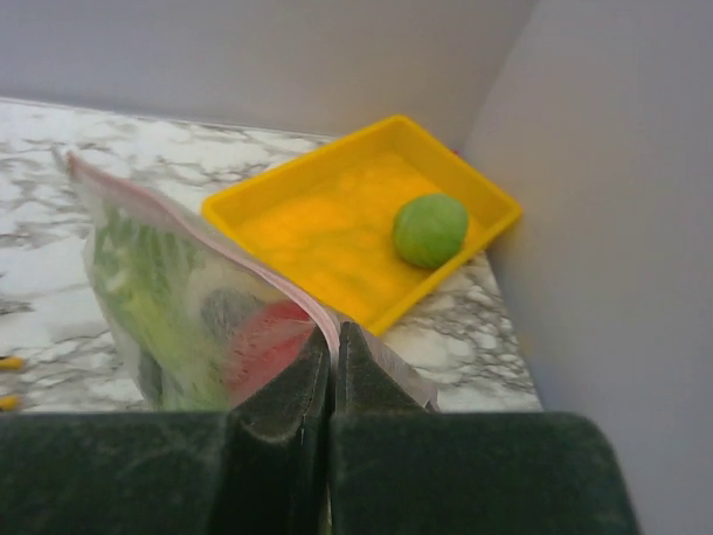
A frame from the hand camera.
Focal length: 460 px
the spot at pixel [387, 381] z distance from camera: 9 cm
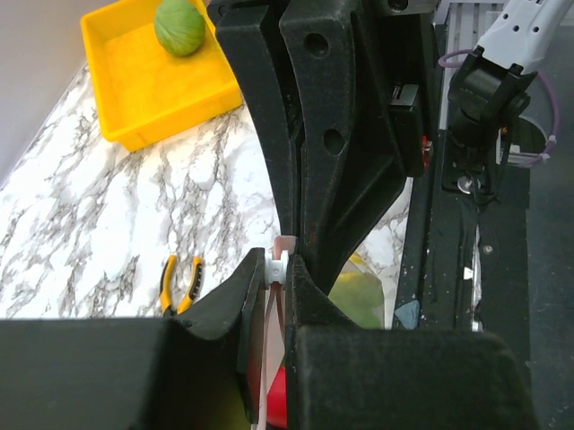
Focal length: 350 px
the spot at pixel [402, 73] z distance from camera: 14 cm
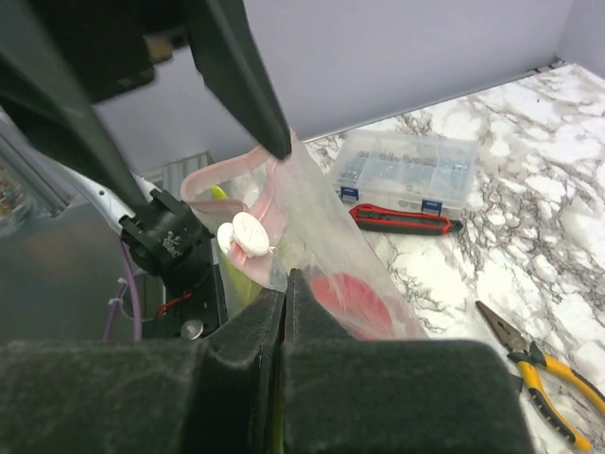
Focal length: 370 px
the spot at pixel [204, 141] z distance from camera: 72 cm
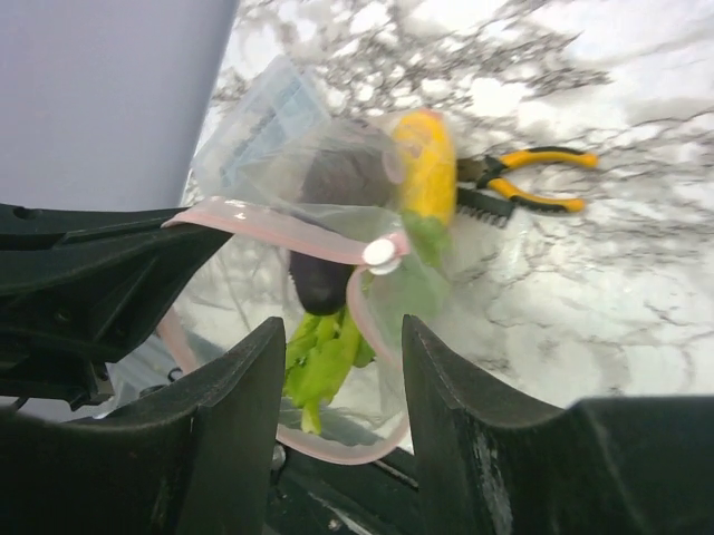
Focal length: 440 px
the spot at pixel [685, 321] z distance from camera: 32 cm
